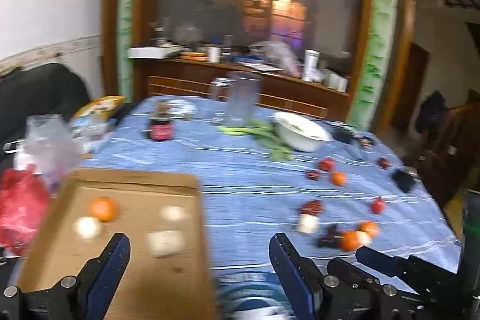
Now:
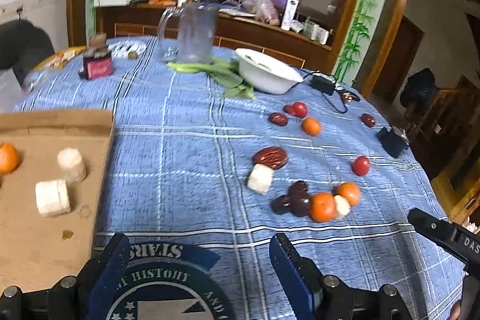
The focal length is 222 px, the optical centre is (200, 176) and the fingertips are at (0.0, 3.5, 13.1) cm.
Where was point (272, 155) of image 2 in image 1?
[313, 206]
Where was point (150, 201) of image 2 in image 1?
[234, 244]
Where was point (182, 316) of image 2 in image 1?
[267, 318]
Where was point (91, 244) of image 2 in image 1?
[203, 276]
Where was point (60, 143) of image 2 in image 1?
[151, 198]
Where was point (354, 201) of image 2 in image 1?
[373, 234]
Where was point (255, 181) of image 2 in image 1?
[304, 226]
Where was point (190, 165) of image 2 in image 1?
[257, 217]
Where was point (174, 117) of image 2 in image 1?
[237, 178]
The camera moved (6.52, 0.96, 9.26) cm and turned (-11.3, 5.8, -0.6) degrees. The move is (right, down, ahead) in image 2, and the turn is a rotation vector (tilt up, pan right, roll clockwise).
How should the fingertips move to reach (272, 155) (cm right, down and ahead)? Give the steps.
Match in image 1: (313, 206)
Lens distortion: too large to triangulate
Depth by eye ~ 25.4 cm
Right of the camera ~ 8.6 cm
Down from the camera ~ -2.5 cm
From the fingertips = (right, down, depth) - fingertips = (8.6, -2.5, 25.4) - (0.0, 3.5, 13.1) = (8.6, -6.0, 12.3) cm
If I closed now, would that point be between the fingertips? no
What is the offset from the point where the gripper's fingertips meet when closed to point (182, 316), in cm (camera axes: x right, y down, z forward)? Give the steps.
Match in image 1: (267, 318)
Lens distortion: too large to triangulate
Depth by eye ~ 14.5 cm
Right of the camera ~ -1.3 cm
Down from the camera ~ 10.7 cm
From the fingertips = (right, down, depth) - fingertips = (-1.3, 10.7, 14.5) - (0.0, 3.5, 13.1) = (-1.3, 7.2, 1.4) cm
If I closed now, would that point be between the fingertips? no
